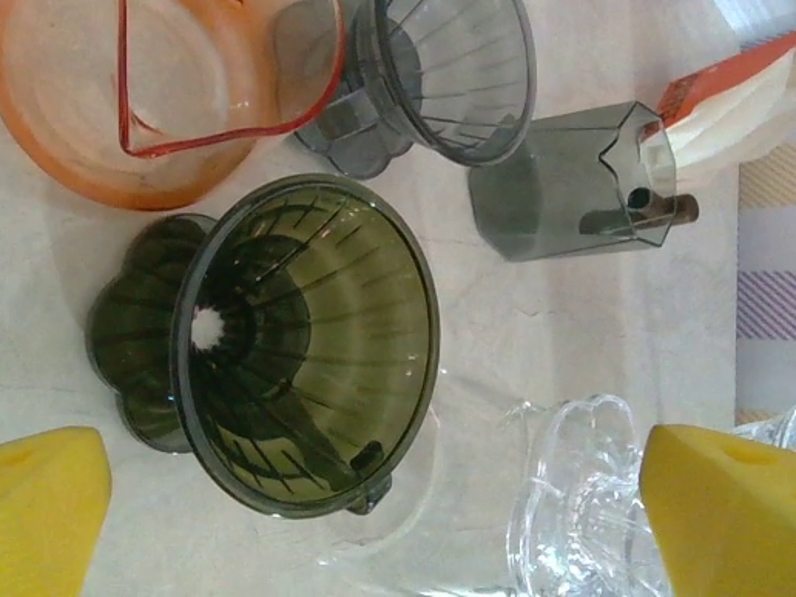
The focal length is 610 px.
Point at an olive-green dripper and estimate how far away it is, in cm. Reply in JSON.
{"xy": [303, 344], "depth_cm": 24.4}
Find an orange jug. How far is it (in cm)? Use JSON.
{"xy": [147, 59], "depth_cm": 24.2}
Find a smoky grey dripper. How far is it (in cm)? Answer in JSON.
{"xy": [448, 34], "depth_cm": 29.7}
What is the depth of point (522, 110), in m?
0.28
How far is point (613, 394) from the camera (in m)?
0.49
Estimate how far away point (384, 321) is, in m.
0.23
